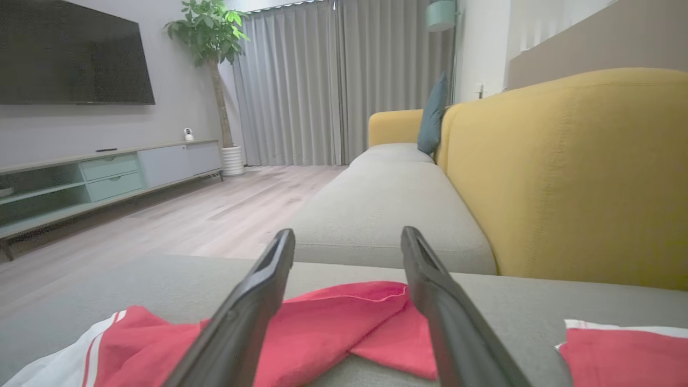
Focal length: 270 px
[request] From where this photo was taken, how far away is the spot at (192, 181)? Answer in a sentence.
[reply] Along the camera's viewing axis, the spot at (192, 181) is 3.27m out.
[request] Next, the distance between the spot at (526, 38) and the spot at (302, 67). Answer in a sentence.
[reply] The vector from the spot at (526, 38) to the spot at (302, 67) has a length of 2.89m.
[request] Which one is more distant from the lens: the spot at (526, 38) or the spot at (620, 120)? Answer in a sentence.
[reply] From the camera's viewpoint, the farther of the spot at (526, 38) and the spot at (620, 120) is the spot at (526, 38).
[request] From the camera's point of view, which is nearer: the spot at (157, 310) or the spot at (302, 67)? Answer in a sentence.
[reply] Comparing the spot at (157, 310) and the spot at (302, 67), the smaller distance from the camera belongs to the spot at (157, 310).
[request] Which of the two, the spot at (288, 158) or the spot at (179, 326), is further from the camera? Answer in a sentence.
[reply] Between the spot at (288, 158) and the spot at (179, 326), the one lying at greater depth is the spot at (288, 158).
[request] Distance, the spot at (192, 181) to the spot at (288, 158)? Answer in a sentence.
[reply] The distance separating the spot at (192, 181) and the spot at (288, 158) is roughly 1.36m.
